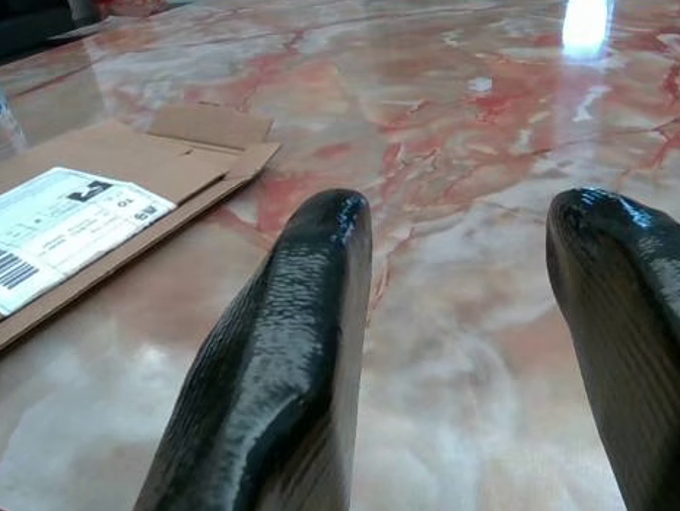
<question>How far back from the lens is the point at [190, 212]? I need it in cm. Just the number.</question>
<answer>31.2</answer>
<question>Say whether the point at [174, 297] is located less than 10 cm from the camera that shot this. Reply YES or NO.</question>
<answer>NO</answer>
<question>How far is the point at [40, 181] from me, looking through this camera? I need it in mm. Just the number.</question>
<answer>347</answer>
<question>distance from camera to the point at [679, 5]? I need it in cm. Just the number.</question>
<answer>60.7</answer>
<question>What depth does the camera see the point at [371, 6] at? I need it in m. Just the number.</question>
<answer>0.774</answer>
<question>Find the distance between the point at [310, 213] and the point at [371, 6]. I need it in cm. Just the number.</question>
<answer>76.6</answer>
